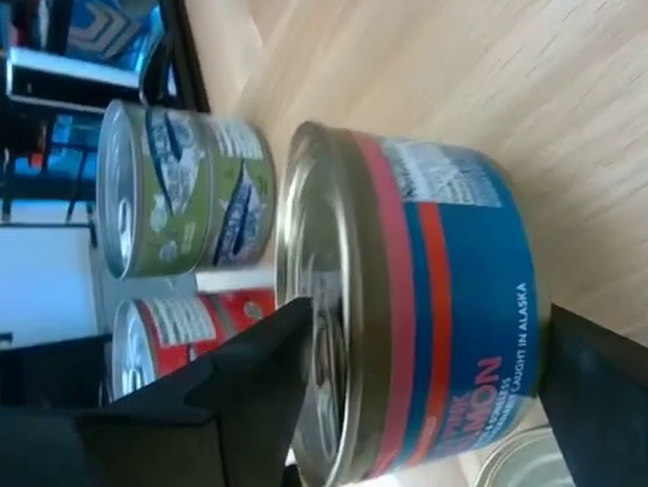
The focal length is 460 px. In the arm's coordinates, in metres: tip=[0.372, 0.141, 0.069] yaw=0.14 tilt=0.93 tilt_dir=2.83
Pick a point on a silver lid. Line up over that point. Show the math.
Silver lid: at (315, 283)
Going straight down, the gripper lands at: (510, 303)
Offset right in the picture ≈ -0.016 m
Offset up in the picture ≈ 0.007 m
Picture right, in the arm's axes = (cos(yaw), sin(yaw)) = (cos(0.14), sin(0.14)) = (0.990, 0.140)
Picture up, in the arm's axes = (-sin(yaw), cos(yaw)) = (-0.140, 0.990)
Move = offset right × picture right + offset up × picture up = -0.016 × (0.990, 0.140) + 0.007 × (-0.140, 0.990) = (-0.017, 0.005) m
Target = tip + move = (0.372, 0.141) + (-0.017, 0.005) = (0.355, 0.146) m
Distance to move = √((-0.017)² + 0.005²) = 0.018 m
Lined up already (within 0.02 m)? 0.018 < 0.02, so yes
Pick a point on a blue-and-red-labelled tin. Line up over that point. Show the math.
Blue-and-red-labelled tin: at (420, 303)
Going straight down, the gripper lands at: (510, 303)
Offset right in the picture ≈ 0.018 m (as if seen from straight overhead; perspective puts the point's pixel left of the landing spot)
Offset up in the picture ≈ 0.007 m
Picture right, in the arm's axes = (cos(yaw), sin(yaw)) = (cos(0.14), sin(0.14)) = (0.990, 0.140)
Picture up, in the arm's axes = (-sin(yaw), cos(yaw)) = (-0.140, 0.990)
Move = offset right × picture right + offset up × picture up = 0.018 × (0.990, 0.140) + 0.007 × (-0.140, 0.990) = (0.017, 0.009) m
Target = tip + move = (0.372, 0.141) + (0.017, 0.009) = (0.389, 0.150) m
Distance to move = √(0.017² + 0.009²) = 0.019 m
Lined up already (within 0.02 m)? 0.019 < 0.02, so yes
